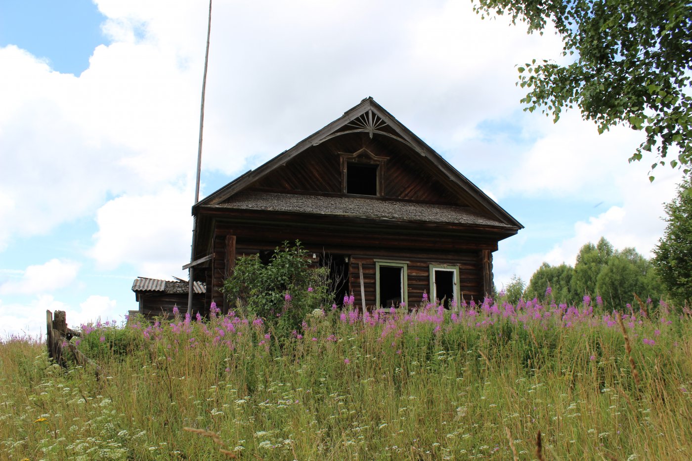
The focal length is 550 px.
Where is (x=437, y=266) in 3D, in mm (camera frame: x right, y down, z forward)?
(2598, 1028, 15594)

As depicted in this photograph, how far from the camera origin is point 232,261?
13.7 m

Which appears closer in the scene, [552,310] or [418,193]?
[552,310]

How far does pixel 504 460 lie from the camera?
4.76m

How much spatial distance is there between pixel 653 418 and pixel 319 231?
10.5 m

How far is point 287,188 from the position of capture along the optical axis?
50.2 feet

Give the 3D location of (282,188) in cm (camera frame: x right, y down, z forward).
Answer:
(-176, -119, 1530)

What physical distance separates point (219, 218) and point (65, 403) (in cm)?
808

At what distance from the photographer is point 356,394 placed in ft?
20.8

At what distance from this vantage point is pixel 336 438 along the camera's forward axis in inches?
213

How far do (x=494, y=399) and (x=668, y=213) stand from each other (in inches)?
833

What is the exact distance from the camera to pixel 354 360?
7020 mm

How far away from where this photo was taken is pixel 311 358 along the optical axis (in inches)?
284

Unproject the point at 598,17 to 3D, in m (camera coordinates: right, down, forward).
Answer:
(5.85, -4.95, 12.70)

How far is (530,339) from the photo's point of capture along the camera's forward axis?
7.95 metres

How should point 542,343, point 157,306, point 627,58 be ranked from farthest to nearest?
point 157,306
point 627,58
point 542,343

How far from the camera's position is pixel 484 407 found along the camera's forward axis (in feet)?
18.9

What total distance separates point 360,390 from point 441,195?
1101 centimetres

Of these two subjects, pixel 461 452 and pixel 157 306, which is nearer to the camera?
pixel 461 452

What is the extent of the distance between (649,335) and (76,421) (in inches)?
305

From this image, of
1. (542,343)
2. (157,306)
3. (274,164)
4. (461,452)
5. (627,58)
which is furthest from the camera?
(157,306)

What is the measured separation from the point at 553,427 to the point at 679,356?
10.3ft

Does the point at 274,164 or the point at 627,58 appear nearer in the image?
the point at 627,58
